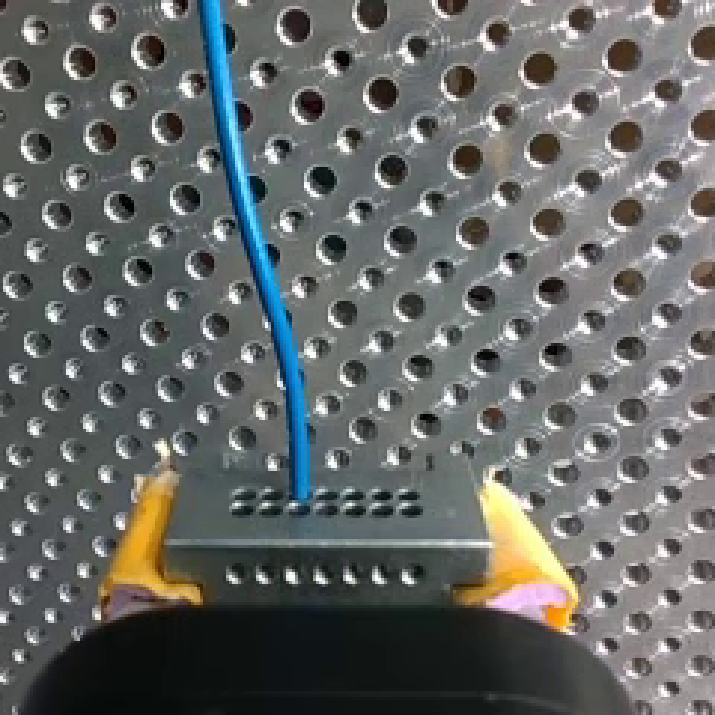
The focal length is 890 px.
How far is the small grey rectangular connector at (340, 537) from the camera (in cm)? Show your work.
Real size ≈ 4.3 cm
Endpoints: (168, 537), (487, 537)
Size in pixels = 487 - 168 = 319 px
Distance from the camera = focal length * real size / size in pixels = 890 * 4.3 / 319 = 12.0 cm
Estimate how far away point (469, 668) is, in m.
0.084
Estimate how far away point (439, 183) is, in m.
0.244
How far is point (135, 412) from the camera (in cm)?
29.4
